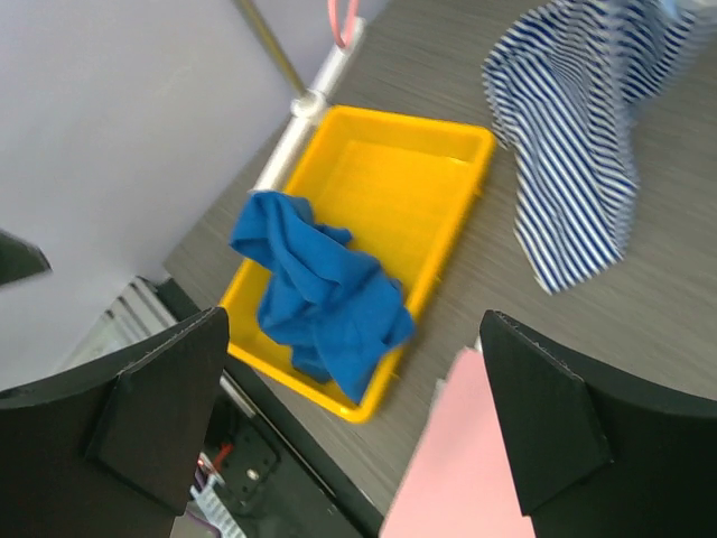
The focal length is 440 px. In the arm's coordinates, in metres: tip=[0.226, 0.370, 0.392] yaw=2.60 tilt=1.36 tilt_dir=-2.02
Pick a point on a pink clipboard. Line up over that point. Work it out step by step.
Pink clipboard: at (456, 492)
Where the gripper would land: (486, 434)
Error right in the picture ≈ -0.035 m
Error up in the picture ≈ -0.053 m
Picture right, in the arm's axes = (cos(yaw), sin(yaw)) = (cos(2.60), sin(2.60)) = (-0.857, 0.516)
Picture up, in the arm's axes = (-sin(yaw), cos(yaw)) = (-0.516, -0.857)
Move = error right × picture right + error up × picture up = -0.035 × (-0.857, 0.516) + (-0.053) × (-0.516, -0.857) = (0.057, 0.027) m
Goal = tip + move = (0.226, 0.370) + (0.057, 0.027) = (0.283, 0.397) m
Distance to move = √(0.057² + 0.027²) = 0.063 m
Lined up before the move (within 0.02 m)? 0.063 ≥ 0.02, so no
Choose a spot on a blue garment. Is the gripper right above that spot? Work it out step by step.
Blue garment: at (332, 305)
Where the gripper would land: (486, 434)
Error right in the picture ≈ -0.151 m
Error up in the picture ≈ 0.140 m
Picture right, in the arm's axes = (cos(yaw), sin(yaw)) = (cos(2.60), sin(2.60)) = (-0.857, 0.516)
Picture up, in the arm's axes = (-sin(yaw), cos(yaw)) = (-0.516, -0.857)
Move = error right × picture right + error up × picture up = -0.151 × (-0.857, 0.516) + 0.140 × (-0.516, -0.857) = (0.057, -0.198) m
Goal = tip + move = (0.226, 0.370) + (0.057, -0.198) = (0.283, 0.172) m
Distance to move = √(0.057² + (-0.198)²) = 0.206 m
Lined up (within 0.02 m)? 0.206 ≥ 0.02, so no
